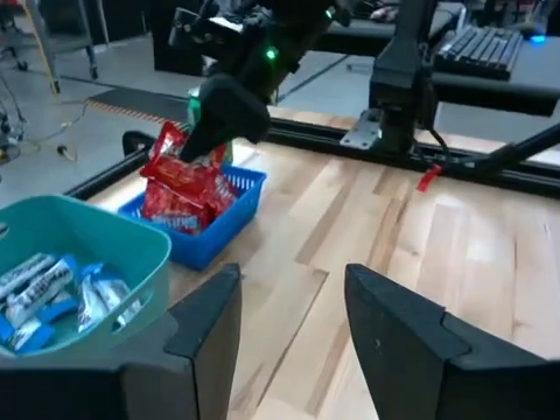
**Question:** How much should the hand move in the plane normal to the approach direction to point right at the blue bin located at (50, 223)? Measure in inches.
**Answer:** Move 9.4 inches left and 3.7 inches down.

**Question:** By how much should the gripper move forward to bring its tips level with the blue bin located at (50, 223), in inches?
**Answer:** It's 11.1 inches.

